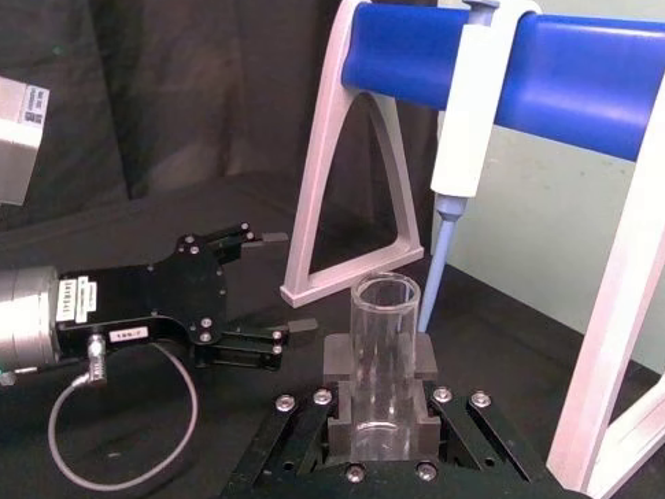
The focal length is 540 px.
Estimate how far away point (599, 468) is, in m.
0.341
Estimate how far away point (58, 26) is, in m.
0.630
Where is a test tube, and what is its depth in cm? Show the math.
Position in the image: (384, 296)
Endpoints: (353, 366), (414, 366)
Span in the image = 414 - 353 = 61 px
Actual span ~ 1.6 cm
Distance = focal length * actual span / span in the image = 540 * 1.6 / 61 = 14.2 cm
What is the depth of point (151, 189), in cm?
77.4
